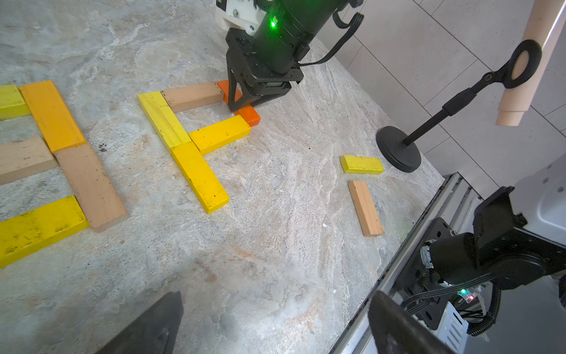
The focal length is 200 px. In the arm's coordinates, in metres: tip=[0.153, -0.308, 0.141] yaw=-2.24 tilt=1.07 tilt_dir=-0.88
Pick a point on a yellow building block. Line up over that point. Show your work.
Yellow building block: pixel (225, 132)
Spot straight below the gripper: (227, 309)
Gap right in the picture ≈ -0.033 m
Gap up in the picture ≈ 0.205 m
Picture right, in the arm's axes = (cos(yaw), sin(yaw)) = (cos(-2.24), sin(-2.24)) = (-0.620, -0.784)
Picture up, in the arm's axes = (-sin(yaw), cos(yaw)) = (0.784, -0.620)
Move = gap right * picture right + gap up * picture up = -0.033 * (-0.620, -0.784) + 0.205 * (0.784, -0.620) = (0.181, -0.101) m
New position = tip + move = (0.153, -0.308) + (0.181, -0.101) = (0.334, -0.409) m
Length of the move = sqrt(0.181^2 + (-0.101)^2) = 0.207 m
Lined up before moving (within 0.02 m)? 0.207 >= 0.02, so no
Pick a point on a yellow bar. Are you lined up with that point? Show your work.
Yellow bar: pixel (174, 135)
Spot straight below the gripper: (227, 309)
Gap right in the picture ≈ -0.093 m
Gap up in the picture ≈ 0.177 m
Picture right, in the arm's axes = (cos(yaw), sin(yaw)) = (cos(-2.24), sin(-2.24)) = (-0.620, -0.784)
Picture up, in the arm's axes = (-sin(yaw), cos(yaw)) = (0.784, -0.620)
Move = gap right * picture right + gap up * picture up = -0.093 * (-0.620, -0.784) + 0.177 * (0.784, -0.620) = (0.196, -0.037) m
New position = tip + move = (0.153, -0.308) + (0.196, -0.037) = (0.349, -0.345) m
Length of the move = sqrt(0.196^2 + (-0.037)^2) = 0.199 m
Lined up (within 0.02 m)? 0.199 >= 0.02, so no
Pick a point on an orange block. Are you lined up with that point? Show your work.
Orange block: pixel (248, 113)
Spot straight below the gripper: (227, 309)
Gap right in the picture ≈ -0.003 m
Gap up in the picture ≈ 0.253 m
Picture right, in the arm's axes = (cos(yaw), sin(yaw)) = (cos(-2.24), sin(-2.24)) = (-0.620, -0.784)
Picture up, in the arm's axes = (-sin(yaw), cos(yaw)) = (0.784, -0.620)
Move = gap right * picture right + gap up * picture up = -0.003 * (-0.620, -0.784) + 0.253 * (0.784, -0.620) = (0.200, -0.155) m
New position = tip + move = (0.153, -0.308) + (0.200, -0.155) = (0.353, -0.463) m
Length of the move = sqrt(0.200^2 + (-0.155)^2) = 0.253 m
Lined up (within 0.02 m)? 0.253 >= 0.02, so no
